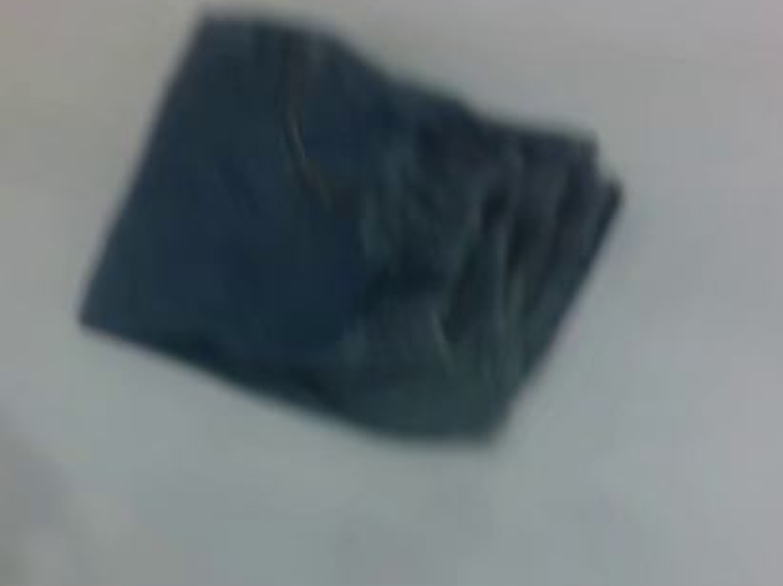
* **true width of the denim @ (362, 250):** 185 mm
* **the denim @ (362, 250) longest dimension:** 262 mm
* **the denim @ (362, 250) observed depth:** 619 mm
